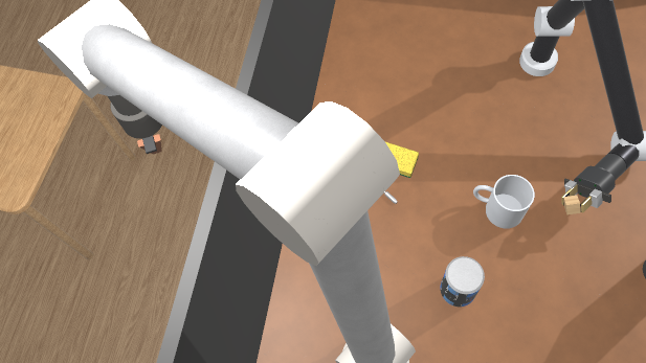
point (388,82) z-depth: 148 cm.
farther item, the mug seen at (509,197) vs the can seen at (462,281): The mug.
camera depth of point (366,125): 51 cm.
